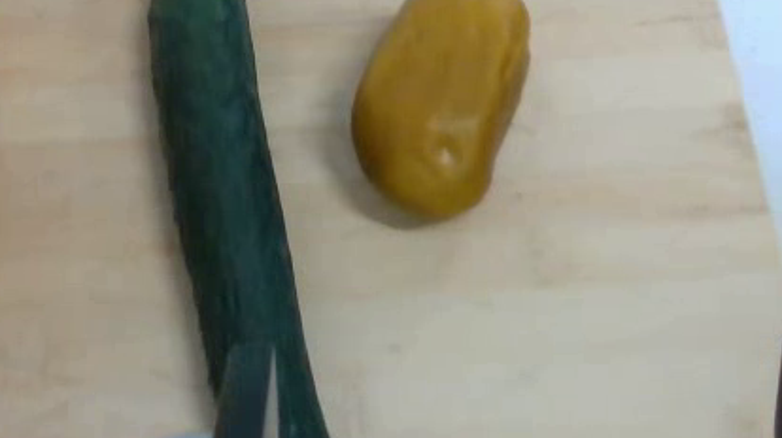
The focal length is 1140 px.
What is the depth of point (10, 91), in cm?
44.7
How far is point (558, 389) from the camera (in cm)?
40.2
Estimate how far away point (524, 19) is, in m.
0.421
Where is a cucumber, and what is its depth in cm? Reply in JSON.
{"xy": [204, 65], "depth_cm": 40.9}
